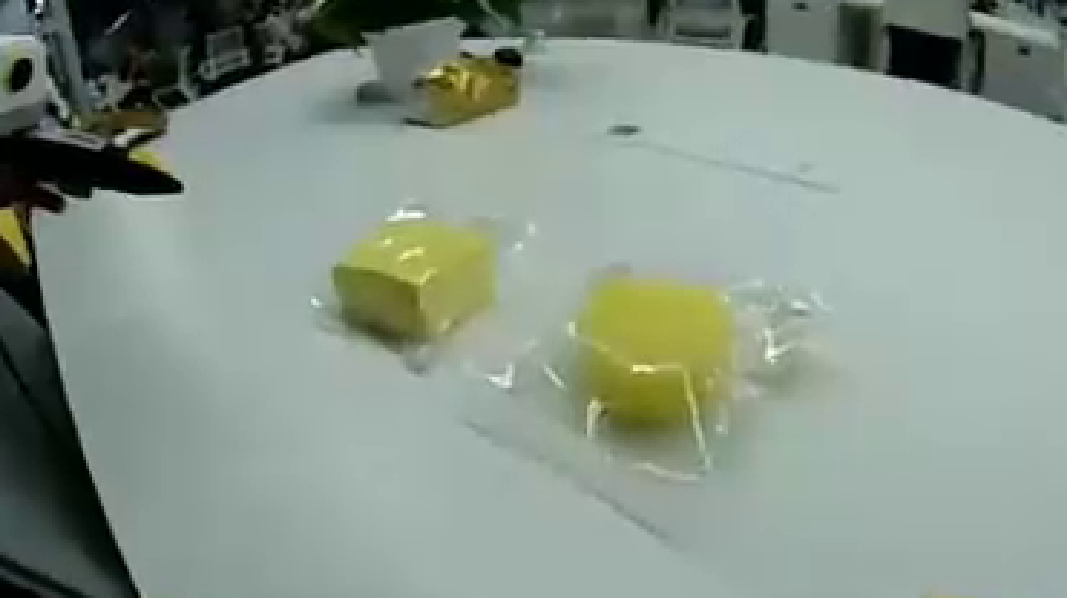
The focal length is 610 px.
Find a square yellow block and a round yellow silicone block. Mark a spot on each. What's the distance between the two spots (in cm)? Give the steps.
Square yellow block: pixel (415, 280), depth ≈ 33.8 cm
Round yellow silicone block: pixel (651, 337), depth ≈ 27.2 cm
Difference in the image plane ≈ 12.6 cm
Depth difference = 33.8 − 27.2 = 6.6 cm
Straight-line distance = √(difference in the image plane² + depth difference²) = √(12.6² + 6.6²) = 14.2 cm
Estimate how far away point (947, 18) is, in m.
1.853
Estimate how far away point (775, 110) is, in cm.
69.1
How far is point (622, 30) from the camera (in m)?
4.545
